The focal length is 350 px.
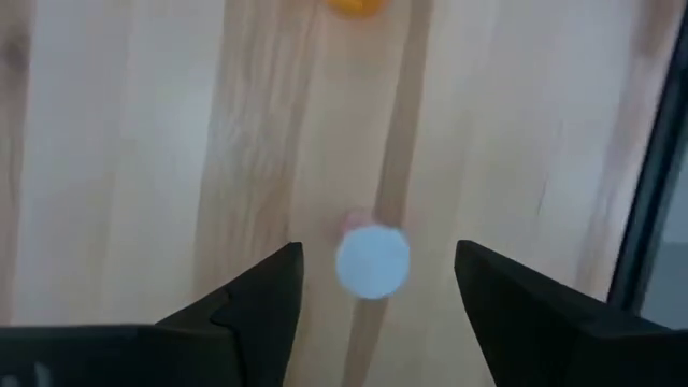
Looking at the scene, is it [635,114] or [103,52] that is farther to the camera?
[635,114]

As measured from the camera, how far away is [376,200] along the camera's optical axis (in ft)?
0.616

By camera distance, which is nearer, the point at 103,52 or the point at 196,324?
the point at 196,324

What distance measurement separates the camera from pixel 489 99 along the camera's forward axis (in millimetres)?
186

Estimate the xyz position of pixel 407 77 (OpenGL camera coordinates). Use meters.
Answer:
(0.032, 0.062, -0.182)

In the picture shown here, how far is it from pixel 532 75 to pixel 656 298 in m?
0.149

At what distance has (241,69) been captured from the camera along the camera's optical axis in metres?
0.176

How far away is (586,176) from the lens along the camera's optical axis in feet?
0.635

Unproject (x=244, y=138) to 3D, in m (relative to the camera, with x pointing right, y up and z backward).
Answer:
(-0.053, 0.030, -0.180)

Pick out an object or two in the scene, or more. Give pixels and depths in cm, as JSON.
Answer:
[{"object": "small pink bottle", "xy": [373, 258], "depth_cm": 12.7}]

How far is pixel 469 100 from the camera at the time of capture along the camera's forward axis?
185mm

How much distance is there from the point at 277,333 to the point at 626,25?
0.762 ft

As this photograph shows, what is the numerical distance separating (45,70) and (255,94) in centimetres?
10.3

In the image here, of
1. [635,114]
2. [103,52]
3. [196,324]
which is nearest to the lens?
[196,324]

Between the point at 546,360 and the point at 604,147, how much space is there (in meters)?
0.176

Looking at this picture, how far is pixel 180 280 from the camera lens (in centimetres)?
18.6

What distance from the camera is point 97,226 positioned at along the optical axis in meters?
0.180

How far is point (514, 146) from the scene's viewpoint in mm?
189
